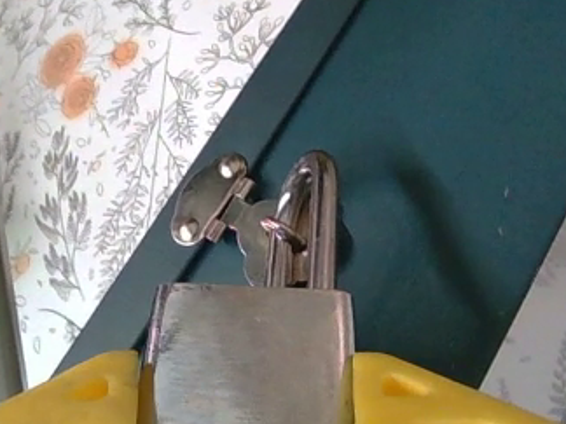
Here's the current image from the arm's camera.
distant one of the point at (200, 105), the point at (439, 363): the point at (200, 105)
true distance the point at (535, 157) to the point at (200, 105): 0.242 m
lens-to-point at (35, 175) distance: 0.396 m
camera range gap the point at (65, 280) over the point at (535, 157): 0.221 m
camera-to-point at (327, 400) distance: 0.086 m
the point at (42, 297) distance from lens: 0.356 m
